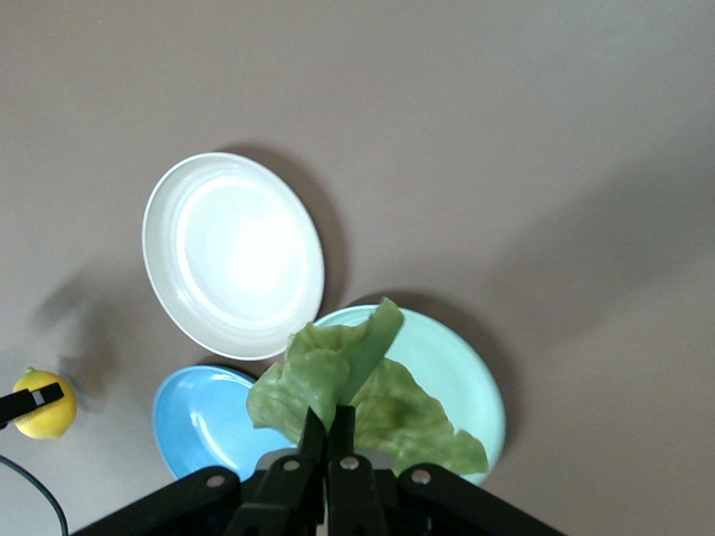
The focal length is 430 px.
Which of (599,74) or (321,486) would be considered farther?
(599,74)

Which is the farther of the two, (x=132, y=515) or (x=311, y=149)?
(x=311, y=149)

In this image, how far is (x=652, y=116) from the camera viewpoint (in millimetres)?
268

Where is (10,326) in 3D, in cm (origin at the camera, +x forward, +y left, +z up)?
(58.5, 47.8, -7.8)

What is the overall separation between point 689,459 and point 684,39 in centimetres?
28.6

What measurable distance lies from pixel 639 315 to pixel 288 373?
0.27 meters

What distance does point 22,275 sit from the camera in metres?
0.54

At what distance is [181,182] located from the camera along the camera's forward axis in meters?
0.39

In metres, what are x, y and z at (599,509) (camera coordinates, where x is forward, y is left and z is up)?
(0.345, -0.193, -0.194)

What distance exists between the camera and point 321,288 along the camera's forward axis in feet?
1.20

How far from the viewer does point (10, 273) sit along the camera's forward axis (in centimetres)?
55.2

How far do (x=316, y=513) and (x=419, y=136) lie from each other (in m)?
0.27

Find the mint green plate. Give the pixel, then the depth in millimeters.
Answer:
(476, 381), 333 millimeters

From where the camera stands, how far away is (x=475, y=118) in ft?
1.00

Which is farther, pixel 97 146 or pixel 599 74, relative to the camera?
pixel 97 146

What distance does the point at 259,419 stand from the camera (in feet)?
0.55

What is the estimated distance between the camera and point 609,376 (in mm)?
318

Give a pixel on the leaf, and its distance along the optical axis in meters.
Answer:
(359,396), 0.164 meters

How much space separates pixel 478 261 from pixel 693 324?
0.484 ft
